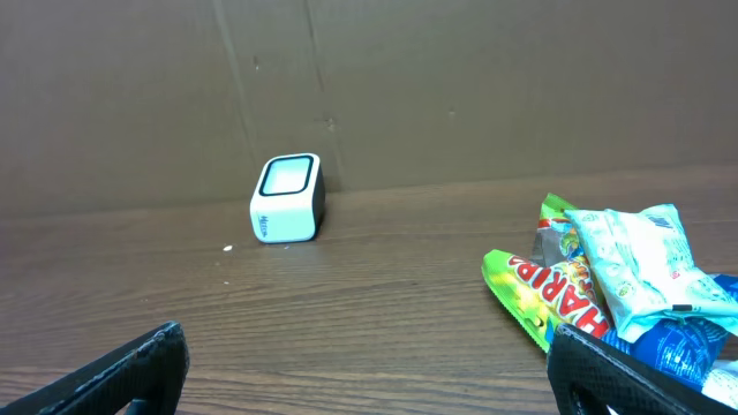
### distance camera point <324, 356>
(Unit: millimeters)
It's about 329 mm away.

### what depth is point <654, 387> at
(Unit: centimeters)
6.2 cm or so.

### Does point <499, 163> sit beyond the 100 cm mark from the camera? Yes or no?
No

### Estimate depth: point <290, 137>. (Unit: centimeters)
Roughly 63.0 cm.

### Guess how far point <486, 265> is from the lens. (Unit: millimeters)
Somewhere near 359 mm.

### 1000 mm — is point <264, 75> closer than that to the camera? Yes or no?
Yes

